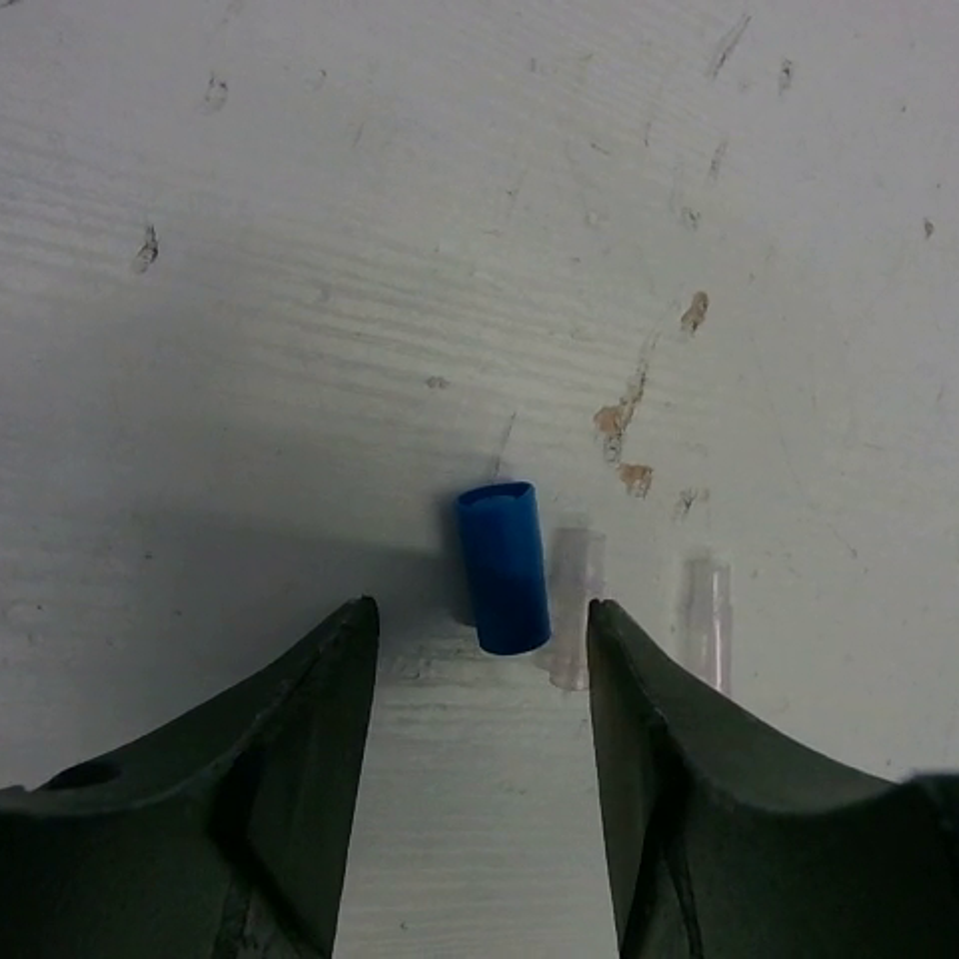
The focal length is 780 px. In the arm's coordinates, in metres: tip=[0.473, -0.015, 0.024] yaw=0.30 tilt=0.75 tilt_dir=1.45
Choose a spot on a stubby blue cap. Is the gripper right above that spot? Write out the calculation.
Stubby blue cap: pixel (498, 524)
Going straight down, the gripper lands at: (489, 611)
Gap right in the picture ≈ 0.001 m
Gap up in the picture ≈ 0.017 m
Picture right, in the arm's axes = (cos(yaw), sin(yaw)) = (cos(0.30), sin(0.30)) = (0.955, 0.296)
Picture up, in the arm's axes = (-sin(yaw), cos(yaw)) = (-0.296, 0.955)
Move = gap right × picture right + gap up × picture up = 0.001 × (0.955, 0.296) + 0.017 × (-0.296, 0.955) = (-0.004, 0.017) m
New position = tip + move = (0.473, -0.015) + (-0.004, 0.017) = (0.469, 0.002) m
Length of the move = √((-0.004)² + 0.017²) = 0.017 m
Lined up (within 0.02 m)? 0.017 < 0.02, so yes
